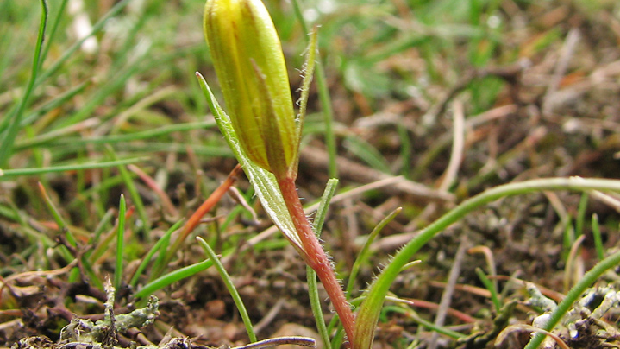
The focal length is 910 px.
lens-to-reddish stem at (332, 290) distance (centimeters) = 8
the narrow green leaf at (253, 170) depth estimate (centimeters) = 8
distance from camera to the blade of grass at (315, 291) (centimeters) = 8
estimated depth of the plant sprout at (270, 138) (centimeters) = 8
camera proximity the curved grass blade at (234, 299) vs the spot at (471, 296) = curved grass blade at (234, 299)
the spot at (34, 324) depth value (centimeters) = 9
measured depth of the spot at (420, 287) (centimeters) = 11
